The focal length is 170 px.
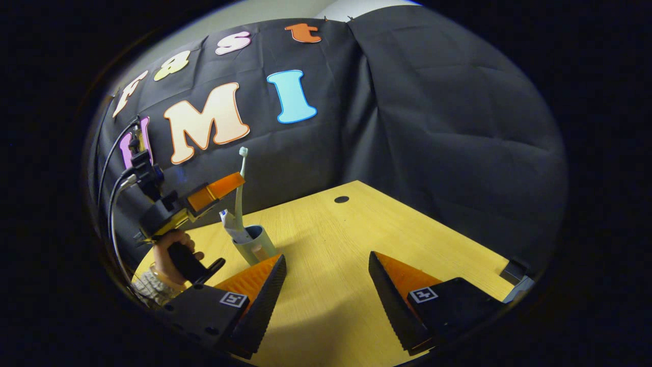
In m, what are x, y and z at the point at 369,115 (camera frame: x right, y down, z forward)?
(0.220, -0.417, 0.731)

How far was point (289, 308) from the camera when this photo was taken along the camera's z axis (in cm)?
19.1

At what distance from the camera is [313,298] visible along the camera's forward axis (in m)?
0.21

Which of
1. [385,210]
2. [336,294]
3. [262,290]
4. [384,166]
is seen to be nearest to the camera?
[262,290]

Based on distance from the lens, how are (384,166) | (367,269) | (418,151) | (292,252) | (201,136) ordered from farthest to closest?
(384,166) > (418,151) > (201,136) > (292,252) > (367,269)

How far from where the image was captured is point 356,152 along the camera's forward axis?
764mm

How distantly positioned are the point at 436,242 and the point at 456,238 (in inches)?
2.05

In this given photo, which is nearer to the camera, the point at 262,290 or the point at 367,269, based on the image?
the point at 262,290

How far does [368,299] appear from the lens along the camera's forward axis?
0.19 meters

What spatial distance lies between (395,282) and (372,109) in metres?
0.85

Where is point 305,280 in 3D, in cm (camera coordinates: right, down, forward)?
(-3.7, 19.3, 25.4)

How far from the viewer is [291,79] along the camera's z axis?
56.9cm

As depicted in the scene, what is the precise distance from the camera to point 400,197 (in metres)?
0.83

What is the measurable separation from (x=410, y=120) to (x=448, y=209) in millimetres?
482

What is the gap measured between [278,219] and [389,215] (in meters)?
0.35

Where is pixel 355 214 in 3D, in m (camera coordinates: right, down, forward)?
(0.082, 0.086, 0.450)

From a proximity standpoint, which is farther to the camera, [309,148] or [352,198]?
[309,148]

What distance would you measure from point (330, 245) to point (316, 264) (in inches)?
2.56

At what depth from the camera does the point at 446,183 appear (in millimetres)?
549

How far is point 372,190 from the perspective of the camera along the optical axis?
590 mm

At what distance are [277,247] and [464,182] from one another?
70.1 cm

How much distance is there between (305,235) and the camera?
40.2cm

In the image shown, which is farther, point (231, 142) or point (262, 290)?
point (231, 142)
